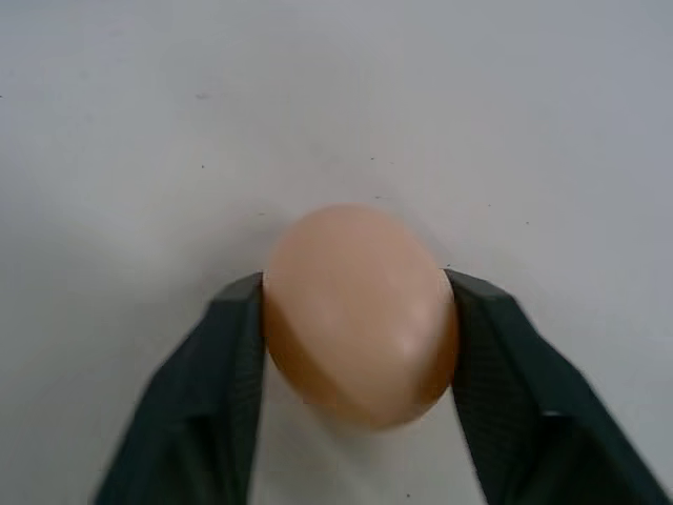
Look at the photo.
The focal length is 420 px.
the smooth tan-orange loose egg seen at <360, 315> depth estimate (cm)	7.6
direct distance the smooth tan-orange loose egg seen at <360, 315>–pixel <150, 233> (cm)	8.1
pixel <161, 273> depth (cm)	11.8
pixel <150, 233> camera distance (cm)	12.7
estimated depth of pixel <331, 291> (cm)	7.8
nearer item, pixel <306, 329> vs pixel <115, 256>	pixel <306, 329>
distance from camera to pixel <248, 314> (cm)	7.5
